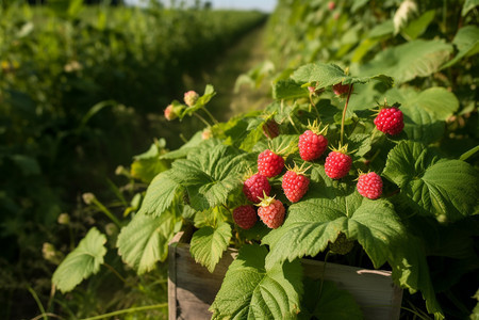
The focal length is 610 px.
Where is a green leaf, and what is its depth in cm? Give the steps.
Location: (334, 221)
Edge pixels: (263, 238), (398, 219)
Span in pixels = √((398 - 263)² + (238 - 219)²) = 136 px
Physical span ≈ 8.9 cm
Distance = focal length · physical span / span in pixels = 610 · 8.9 / 136 = 39.9 cm
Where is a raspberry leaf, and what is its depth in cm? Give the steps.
Location: (331, 76)
Edge pixels: (293, 73), (392, 80)
Span in pixels = √((392 - 293)² + (80 - 73)²) = 99 px
Physical span ≈ 7.1 cm
Distance = focal length · physical span / span in pixels = 610 · 7.1 / 99 = 43.7 cm
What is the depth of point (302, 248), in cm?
37.6
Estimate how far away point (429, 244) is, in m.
0.50
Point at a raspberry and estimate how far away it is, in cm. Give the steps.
Location: (295, 185)
Edge pixels: (294, 202), (295, 166)
Span in pixels = √((295 - 294)² + (202 - 166)²) = 36 px
Physical span ≈ 2.4 cm
Distance = focal length · physical span / span in pixels = 610 · 2.4 / 36 = 40.7 cm
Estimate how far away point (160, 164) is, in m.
0.58
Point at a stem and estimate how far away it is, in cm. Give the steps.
Location: (345, 113)
Edge pixels: (341, 144), (351, 83)
Span in pixels = √((351 - 341)² + (144 - 83)²) = 62 px
Physical span ≈ 4.5 cm
Distance = focal length · physical span / span in pixels = 610 · 4.5 / 62 = 44.3 cm
